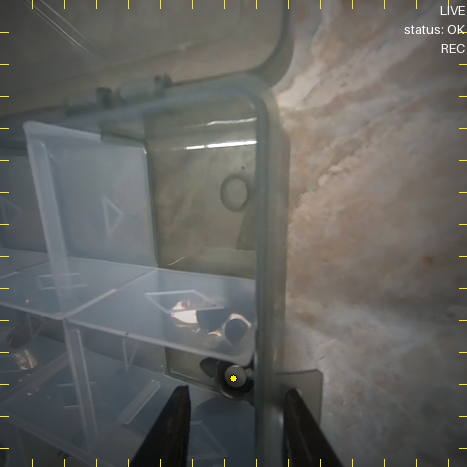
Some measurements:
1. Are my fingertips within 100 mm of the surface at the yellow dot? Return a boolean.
True
